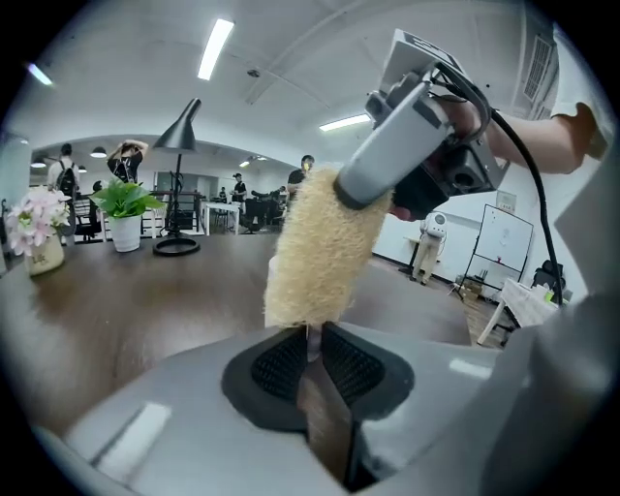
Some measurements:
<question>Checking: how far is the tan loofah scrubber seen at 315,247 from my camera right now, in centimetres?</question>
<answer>approximately 9.5 centimetres</answer>
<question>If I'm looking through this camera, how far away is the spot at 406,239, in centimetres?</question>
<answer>approximately 304.1 centimetres</answer>
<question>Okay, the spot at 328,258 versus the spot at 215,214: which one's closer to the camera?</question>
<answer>the spot at 328,258</answer>
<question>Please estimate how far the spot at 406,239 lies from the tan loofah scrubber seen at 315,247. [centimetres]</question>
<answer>approximately 367.8 centimetres</answer>
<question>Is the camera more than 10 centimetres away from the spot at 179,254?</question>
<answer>yes</answer>
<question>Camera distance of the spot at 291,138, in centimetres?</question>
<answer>approximately 333.0 centimetres</answer>
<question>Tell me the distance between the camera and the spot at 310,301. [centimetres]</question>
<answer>approximately 9.9 centimetres</answer>
